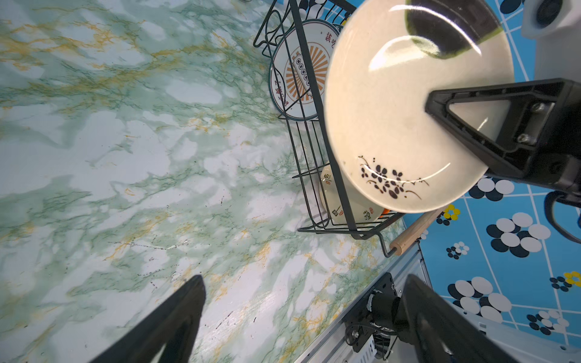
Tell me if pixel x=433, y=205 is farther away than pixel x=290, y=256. no
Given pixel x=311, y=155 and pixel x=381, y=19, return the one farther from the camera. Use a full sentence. Ranking pixel x=311, y=155 and pixel x=381, y=19 by depth, the farther comes out as pixel x=311, y=155.
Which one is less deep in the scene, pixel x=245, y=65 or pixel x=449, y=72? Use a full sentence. In the depth comparison of pixel x=245, y=65 and pixel x=449, y=72, the closer one is pixel x=449, y=72.
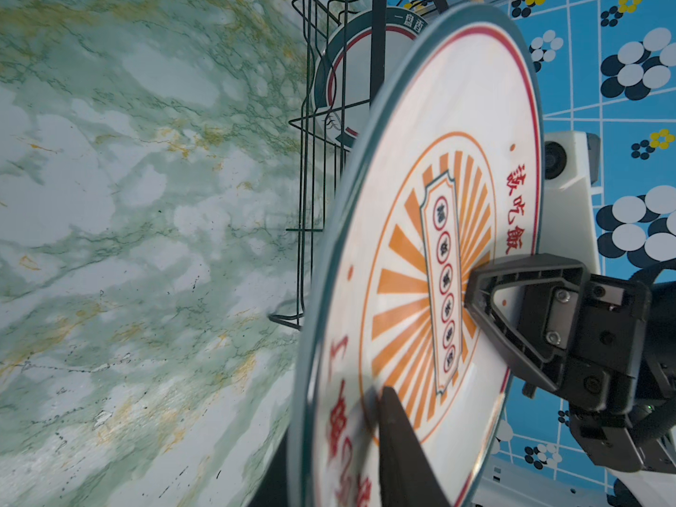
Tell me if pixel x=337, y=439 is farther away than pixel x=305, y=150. no
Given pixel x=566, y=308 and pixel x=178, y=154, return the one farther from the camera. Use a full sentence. Ranking pixel x=566, y=308 and pixel x=178, y=154 by depth, the farther comes out as pixel x=178, y=154.
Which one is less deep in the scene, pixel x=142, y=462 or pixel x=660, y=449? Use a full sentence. In the depth comparison of pixel x=142, y=462 and pixel x=660, y=449, the closer one is pixel x=660, y=449.
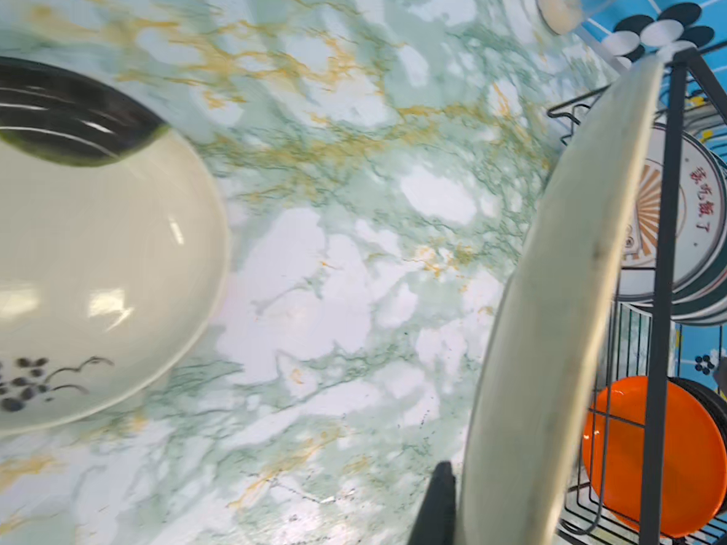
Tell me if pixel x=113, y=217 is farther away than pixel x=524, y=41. no
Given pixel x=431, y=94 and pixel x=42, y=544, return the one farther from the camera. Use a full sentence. Ranking pixel x=431, y=94 and pixel x=42, y=544 by depth, the farther comes out as pixel x=431, y=94.
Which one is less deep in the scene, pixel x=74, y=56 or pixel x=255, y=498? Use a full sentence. In the depth comparison of pixel x=74, y=56 and pixel x=255, y=498, the closer one is pixel x=74, y=56.
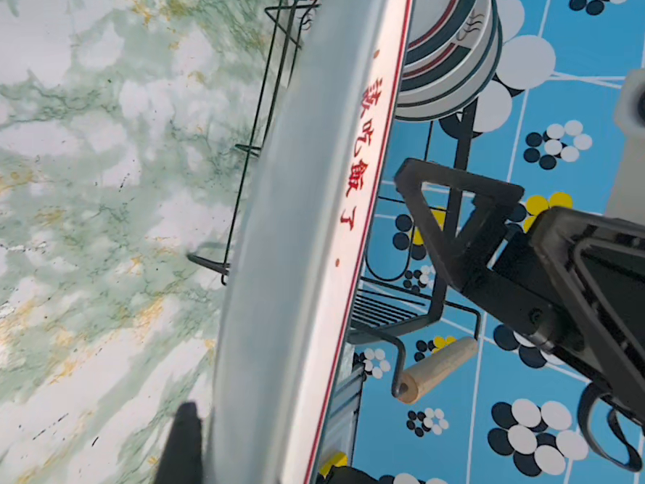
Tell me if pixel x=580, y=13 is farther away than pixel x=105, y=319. yes
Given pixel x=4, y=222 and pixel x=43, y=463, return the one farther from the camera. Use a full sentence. Ranking pixel x=4, y=222 and pixel x=43, y=463 by depth, the farther comes out as pixel x=43, y=463.
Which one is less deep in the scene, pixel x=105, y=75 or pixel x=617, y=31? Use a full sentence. In the depth comparison of pixel x=105, y=75 and pixel x=617, y=31, the closer one is pixel x=105, y=75.
